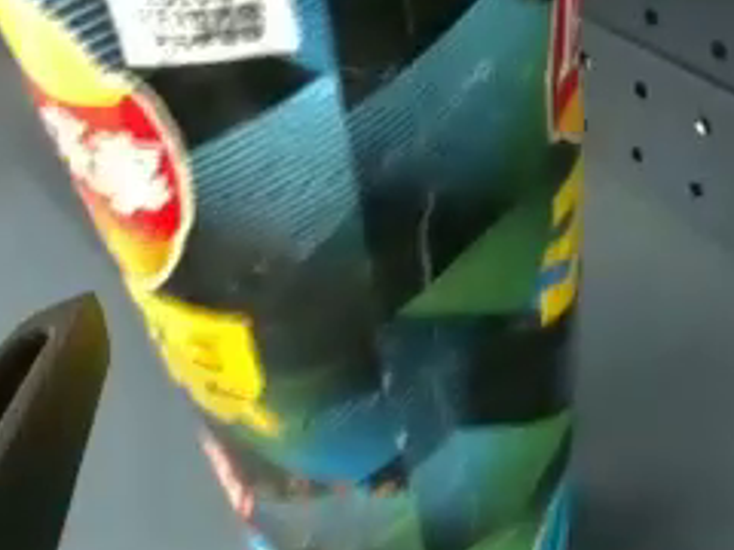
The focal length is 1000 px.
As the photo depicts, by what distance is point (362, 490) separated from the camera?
0.481 ft

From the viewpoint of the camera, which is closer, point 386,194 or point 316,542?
point 386,194

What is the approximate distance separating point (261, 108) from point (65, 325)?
0.038m

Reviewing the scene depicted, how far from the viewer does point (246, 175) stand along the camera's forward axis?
103mm

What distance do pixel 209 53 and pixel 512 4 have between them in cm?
3.1

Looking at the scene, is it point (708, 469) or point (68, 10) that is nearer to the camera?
point (68, 10)

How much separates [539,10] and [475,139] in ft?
0.048

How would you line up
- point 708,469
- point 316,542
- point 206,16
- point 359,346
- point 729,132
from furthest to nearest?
point 729,132, point 708,469, point 316,542, point 359,346, point 206,16

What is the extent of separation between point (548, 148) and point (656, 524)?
16.1cm

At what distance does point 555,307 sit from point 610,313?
17.3 centimetres

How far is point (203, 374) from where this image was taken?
13.1 cm

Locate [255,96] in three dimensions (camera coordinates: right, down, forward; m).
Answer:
(-0.010, -0.016, 0.096)

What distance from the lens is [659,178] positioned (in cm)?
33.2

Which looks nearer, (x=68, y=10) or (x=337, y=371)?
(x=68, y=10)

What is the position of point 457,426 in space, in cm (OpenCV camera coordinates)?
(1.3, 2.2, 14.2)

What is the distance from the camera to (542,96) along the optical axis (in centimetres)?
11.3

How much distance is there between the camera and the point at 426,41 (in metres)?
0.098

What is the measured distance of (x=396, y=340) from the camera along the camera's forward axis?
4.93 inches

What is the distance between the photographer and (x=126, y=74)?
0.096 metres

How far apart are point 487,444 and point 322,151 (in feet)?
0.209

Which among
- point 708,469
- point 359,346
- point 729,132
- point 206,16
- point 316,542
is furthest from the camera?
point 729,132

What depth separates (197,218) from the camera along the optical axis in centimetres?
10.8

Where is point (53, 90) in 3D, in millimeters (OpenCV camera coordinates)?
(-31, -18, 103)
